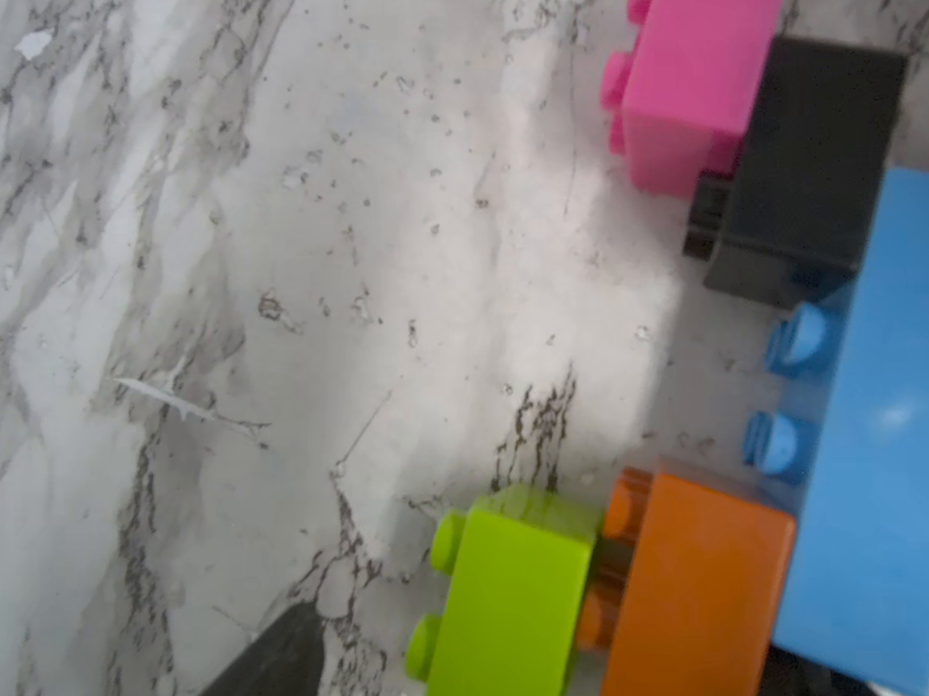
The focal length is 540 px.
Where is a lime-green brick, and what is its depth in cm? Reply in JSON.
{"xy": [517, 548], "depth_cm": 8.1}
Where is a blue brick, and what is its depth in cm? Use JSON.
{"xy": [888, 402], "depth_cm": 7.2}
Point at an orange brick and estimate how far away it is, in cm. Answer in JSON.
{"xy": [713, 538], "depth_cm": 7.5}
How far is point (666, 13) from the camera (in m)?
0.086
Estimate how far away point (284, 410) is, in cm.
12.8
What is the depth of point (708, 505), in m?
0.076
